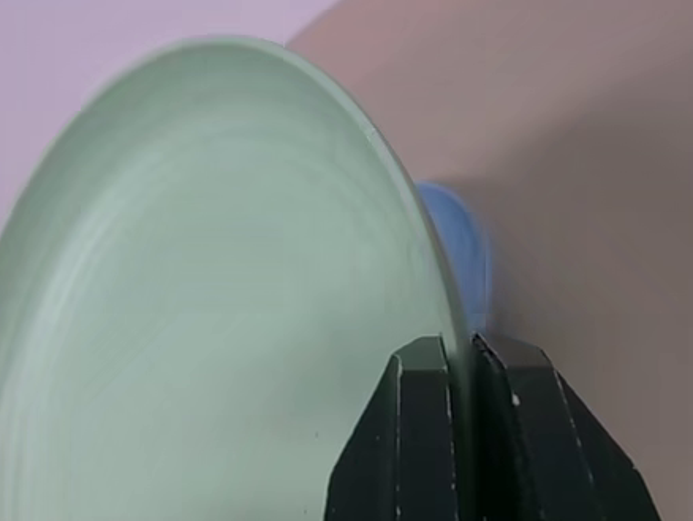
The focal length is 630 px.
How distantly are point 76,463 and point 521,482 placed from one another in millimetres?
161

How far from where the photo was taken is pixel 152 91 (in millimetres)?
173

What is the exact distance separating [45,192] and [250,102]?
94 millimetres

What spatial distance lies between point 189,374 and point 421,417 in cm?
10.0

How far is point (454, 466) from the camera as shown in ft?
0.219

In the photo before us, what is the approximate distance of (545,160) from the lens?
30.7 cm

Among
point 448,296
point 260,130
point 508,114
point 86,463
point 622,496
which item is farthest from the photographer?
point 508,114

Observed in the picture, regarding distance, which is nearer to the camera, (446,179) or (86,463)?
(86,463)

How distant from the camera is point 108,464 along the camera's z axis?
175mm

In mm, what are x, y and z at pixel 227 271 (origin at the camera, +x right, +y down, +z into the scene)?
(-29, 3, 155)

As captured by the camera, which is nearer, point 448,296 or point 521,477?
point 521,477

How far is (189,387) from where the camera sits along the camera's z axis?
0.158 m

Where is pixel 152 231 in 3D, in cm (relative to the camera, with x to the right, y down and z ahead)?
(-5.5, -0.8, 18.0)

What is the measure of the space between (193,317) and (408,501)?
4.32 inches

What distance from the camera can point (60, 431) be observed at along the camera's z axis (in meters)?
0.193

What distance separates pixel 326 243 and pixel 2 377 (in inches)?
5.62

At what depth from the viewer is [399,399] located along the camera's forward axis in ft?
0.250

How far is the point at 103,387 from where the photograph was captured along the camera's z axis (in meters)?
0.184

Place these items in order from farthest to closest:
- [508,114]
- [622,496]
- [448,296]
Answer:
[508,114] → [448,296] → [622,496]

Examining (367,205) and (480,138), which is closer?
(367,205)

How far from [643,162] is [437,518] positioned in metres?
0.250

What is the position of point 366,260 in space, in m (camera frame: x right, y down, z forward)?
(0.004, 0.000, 0.125)

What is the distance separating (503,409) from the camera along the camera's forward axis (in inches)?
2.87
